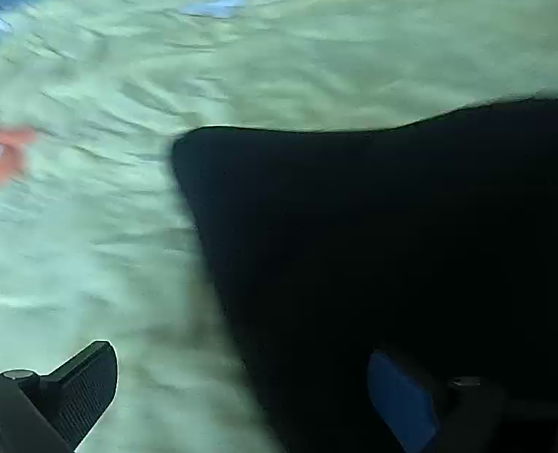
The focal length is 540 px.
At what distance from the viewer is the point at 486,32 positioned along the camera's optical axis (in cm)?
41.7

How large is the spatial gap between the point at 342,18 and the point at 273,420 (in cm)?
37.8

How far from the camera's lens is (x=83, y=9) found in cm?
54.9

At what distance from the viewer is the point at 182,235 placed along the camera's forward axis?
0.797ft

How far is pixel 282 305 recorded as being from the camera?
0.620ft

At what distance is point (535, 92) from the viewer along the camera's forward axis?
0.329 m

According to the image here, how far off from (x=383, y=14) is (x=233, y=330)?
36.1 cm

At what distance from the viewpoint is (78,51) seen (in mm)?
438

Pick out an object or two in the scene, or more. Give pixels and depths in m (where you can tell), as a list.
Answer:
- black pants (475,232)
- yellow flowered bedspread (38,210): 0.265 m

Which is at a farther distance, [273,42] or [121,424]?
[273,42]

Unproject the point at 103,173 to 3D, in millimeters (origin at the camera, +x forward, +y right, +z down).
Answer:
(287, -96, -29)

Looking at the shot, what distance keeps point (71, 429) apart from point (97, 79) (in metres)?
0.329

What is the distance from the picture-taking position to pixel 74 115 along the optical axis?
0.343m

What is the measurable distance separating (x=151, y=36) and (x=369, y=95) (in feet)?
0.721

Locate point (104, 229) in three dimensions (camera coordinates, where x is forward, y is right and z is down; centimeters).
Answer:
(24.9, -8.2, 0.1)

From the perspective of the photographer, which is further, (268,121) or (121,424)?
(268,121)

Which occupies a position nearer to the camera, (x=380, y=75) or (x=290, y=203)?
(x=290, y=203)

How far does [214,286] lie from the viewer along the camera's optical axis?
0.210 metres
